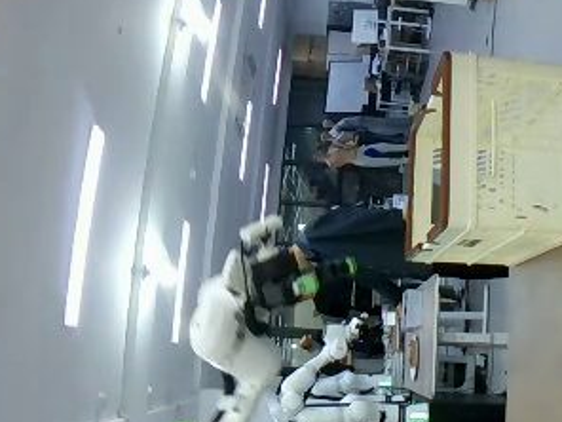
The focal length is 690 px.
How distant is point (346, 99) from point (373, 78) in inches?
10.60

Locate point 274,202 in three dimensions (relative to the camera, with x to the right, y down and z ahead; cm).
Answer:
(-5.2, -6.3, 503.6)

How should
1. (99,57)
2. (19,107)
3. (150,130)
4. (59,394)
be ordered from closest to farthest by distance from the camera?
(19,107), (59,394), (99,57), (150,130)

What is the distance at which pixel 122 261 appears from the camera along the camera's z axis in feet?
12.615

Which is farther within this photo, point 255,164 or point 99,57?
point 255,164

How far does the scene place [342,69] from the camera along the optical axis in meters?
5.052

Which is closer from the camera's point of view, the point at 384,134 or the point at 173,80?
the point at 173,80

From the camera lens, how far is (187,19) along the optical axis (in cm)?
438.8

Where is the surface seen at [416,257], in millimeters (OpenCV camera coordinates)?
(229, 79, 1132)

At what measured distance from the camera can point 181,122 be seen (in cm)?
450.7

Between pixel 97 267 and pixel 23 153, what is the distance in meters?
0.997

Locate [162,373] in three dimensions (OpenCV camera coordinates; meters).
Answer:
(-0.842, 1.106, 4.580)

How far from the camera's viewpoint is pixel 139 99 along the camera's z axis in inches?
154.94

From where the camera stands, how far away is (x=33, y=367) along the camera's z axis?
9.090 feet

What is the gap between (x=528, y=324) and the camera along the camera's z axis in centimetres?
109.8

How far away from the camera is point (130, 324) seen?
396.6 cm

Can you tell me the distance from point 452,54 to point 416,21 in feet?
14.577

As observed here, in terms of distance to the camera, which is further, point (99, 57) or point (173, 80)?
point (173, 80)

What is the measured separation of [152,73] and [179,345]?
1.993 meters

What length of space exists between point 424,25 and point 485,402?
3286mm

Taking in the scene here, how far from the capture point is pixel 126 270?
3889 millimetres

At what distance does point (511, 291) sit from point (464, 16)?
427.2 centimetres

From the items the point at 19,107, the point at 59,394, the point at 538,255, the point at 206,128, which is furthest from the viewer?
the point at 206,128
